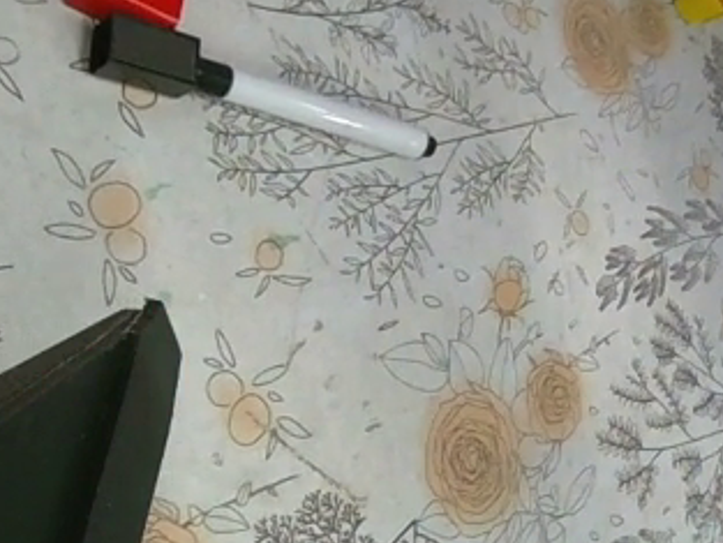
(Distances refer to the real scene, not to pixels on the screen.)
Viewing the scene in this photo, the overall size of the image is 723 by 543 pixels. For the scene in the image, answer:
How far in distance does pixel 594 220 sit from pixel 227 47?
0.154m

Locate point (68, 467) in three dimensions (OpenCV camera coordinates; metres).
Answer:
(-0.032, 0.021, 0.116)

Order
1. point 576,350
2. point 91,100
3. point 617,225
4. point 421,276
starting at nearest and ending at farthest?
1. point 91,100
2. point 421,276
3. point 576,350
4. point 617,225

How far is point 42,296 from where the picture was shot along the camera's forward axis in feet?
0.733

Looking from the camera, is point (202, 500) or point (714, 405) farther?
point (714, 405)

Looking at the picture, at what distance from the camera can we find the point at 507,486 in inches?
11.89

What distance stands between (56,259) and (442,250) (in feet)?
0.387

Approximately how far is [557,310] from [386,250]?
7.5 centimetres

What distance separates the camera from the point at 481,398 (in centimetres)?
30.1

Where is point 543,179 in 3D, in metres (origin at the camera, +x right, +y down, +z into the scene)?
(0.064, -0.032, 0.338)

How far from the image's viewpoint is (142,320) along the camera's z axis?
0.464 feet

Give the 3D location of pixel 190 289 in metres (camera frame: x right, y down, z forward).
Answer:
(-0.040, 0.004, 0.246)

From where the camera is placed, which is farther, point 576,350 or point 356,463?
point 576,350

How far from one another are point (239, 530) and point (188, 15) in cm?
12.9

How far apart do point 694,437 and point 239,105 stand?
0.716 feet

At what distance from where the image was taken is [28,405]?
10.7 cm

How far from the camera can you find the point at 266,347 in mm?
257

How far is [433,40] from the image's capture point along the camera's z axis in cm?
31.5

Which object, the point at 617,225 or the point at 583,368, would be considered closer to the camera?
the point at 583,368

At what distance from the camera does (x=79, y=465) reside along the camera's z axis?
0.119m

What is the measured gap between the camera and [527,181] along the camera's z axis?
1.089 feet

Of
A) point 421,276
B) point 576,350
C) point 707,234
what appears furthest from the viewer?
point 707,234

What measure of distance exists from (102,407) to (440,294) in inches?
7.17
